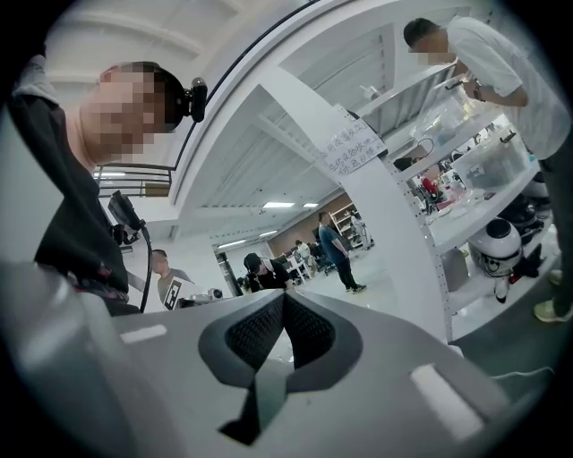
For pixel (368, 191) versus pixel (326, 206), closer to the camera is pixel (368, 191).
Pixel (177, 216) lies at roughly 1993 mm from the camera.
Straight-line distance, pixel (368, 191) to pixel (390, 260): 336 mm.
The range from the camera to pixel (389, 187) is 508 mm.
From the lens, pixel (390, 260) is about 523 mm away.
The distance from the camera to pixel (410, 219) is 472 mm.
